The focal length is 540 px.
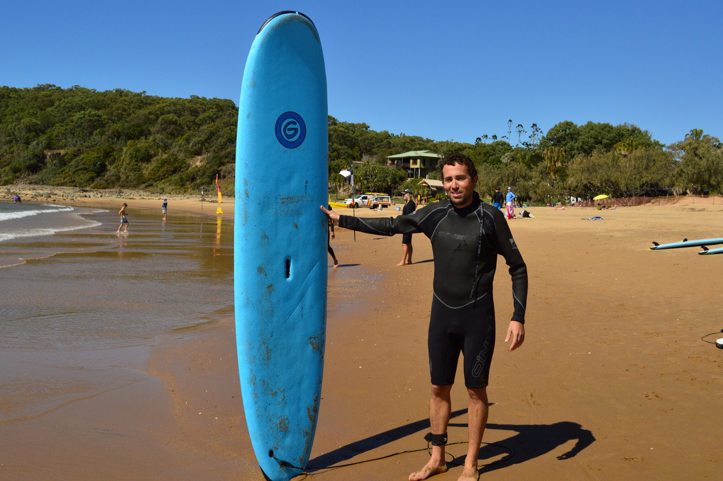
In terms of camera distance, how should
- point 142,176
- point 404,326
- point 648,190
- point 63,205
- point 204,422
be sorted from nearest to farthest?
1. point 204,422
2. point 404,326
3. point 648,190
4. point 63,205
5. point 142,176

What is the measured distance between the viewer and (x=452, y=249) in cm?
274

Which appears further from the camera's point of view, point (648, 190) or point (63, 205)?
point (63, 205)

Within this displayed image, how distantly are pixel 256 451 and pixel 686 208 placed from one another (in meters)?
29.1

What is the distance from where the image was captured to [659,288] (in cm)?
738

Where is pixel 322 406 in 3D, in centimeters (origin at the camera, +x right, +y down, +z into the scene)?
(-28, 119, 384)

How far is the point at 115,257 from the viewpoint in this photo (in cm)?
1256

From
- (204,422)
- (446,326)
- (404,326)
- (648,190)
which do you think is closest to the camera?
(446,326)

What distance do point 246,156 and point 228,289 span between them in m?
6.16

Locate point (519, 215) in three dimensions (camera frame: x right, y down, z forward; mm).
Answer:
(7897, -1235, 27243)

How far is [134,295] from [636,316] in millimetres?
6837

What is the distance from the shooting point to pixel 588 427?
3414 mm

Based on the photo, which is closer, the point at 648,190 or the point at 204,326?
the point at 204,326

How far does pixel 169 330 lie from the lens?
6061mm

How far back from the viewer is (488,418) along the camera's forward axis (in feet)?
12.1

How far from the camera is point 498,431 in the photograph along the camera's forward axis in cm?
343

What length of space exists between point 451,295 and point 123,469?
2026 mm

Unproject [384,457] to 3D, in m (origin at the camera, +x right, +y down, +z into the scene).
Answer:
(0.13, 1.25, 3.08)

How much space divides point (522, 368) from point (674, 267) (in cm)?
563

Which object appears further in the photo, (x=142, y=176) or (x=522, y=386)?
(x=142, y=176)

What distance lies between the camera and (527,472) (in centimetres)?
289

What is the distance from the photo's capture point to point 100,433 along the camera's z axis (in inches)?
132

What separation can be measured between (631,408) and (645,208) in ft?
97.0
